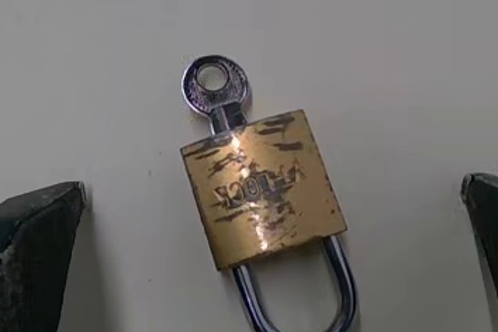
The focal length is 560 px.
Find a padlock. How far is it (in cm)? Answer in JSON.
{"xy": [265, 197], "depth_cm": 9.4}
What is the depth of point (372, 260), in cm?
9.9
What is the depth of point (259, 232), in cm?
9.3
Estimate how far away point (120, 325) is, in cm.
9.8
